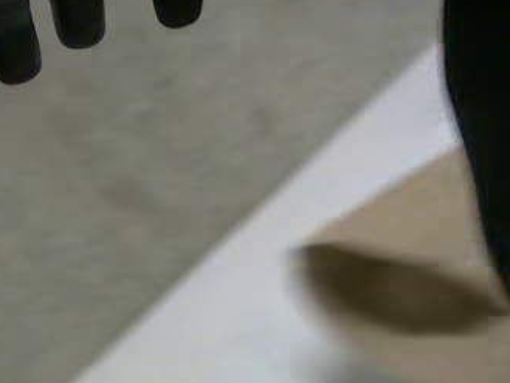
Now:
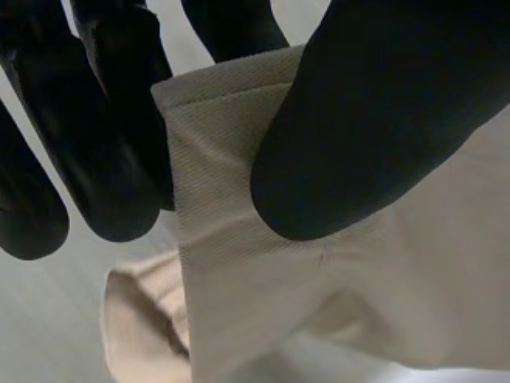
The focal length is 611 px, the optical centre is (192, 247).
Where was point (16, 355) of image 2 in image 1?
out of view
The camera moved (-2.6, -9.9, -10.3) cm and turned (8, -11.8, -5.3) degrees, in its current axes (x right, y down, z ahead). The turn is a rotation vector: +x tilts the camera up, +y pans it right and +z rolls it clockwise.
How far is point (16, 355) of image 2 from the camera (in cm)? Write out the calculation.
In image 1: out of view, so can't triangulate
Depth by eye ≈ 63.3 cm
